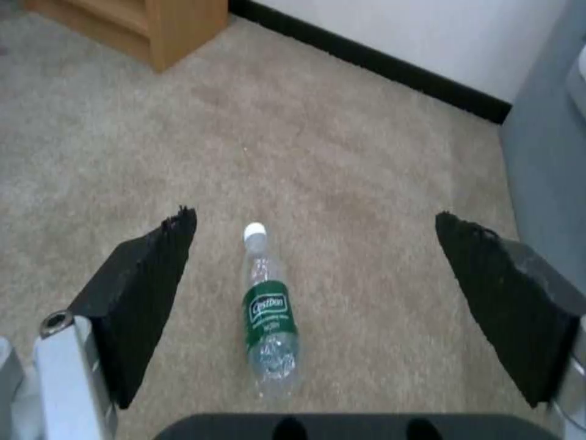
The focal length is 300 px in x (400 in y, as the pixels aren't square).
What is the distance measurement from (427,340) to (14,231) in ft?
1.87

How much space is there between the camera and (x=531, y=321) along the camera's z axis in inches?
3.07

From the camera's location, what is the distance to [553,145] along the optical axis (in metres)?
0.52

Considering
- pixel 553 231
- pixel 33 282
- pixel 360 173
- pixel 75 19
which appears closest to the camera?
pixel 33 282

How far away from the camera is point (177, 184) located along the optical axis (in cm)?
49.3

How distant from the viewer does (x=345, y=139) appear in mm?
660

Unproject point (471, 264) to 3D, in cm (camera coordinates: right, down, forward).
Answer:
(6.2, 1.1, 10.1)

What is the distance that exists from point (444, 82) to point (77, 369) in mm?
965

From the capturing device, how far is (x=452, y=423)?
0.05 meters

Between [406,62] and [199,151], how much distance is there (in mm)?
633

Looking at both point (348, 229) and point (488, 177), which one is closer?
point (348, 229)

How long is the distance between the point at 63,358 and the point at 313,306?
1.179ft

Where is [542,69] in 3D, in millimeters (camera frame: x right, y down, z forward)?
(560, -255, 659)

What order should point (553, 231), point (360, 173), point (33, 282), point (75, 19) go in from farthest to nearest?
point (75, 19) → point (360, 173) → point (553, 231) → point (33, 282)

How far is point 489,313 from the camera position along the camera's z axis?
94mm

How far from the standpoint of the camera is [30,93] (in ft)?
1.84

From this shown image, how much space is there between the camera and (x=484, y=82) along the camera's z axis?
80.4 cm

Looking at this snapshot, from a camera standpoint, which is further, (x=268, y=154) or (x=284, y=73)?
(x=284, y=73)

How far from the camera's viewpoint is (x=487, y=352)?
41.1 centimetres

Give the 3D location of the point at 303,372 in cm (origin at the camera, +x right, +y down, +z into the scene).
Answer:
(1.2, 13.6, 35.4)

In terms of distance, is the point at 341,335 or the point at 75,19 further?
the point at 75,19

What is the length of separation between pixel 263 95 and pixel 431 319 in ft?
1.68

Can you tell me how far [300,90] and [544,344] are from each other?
0.73 metres
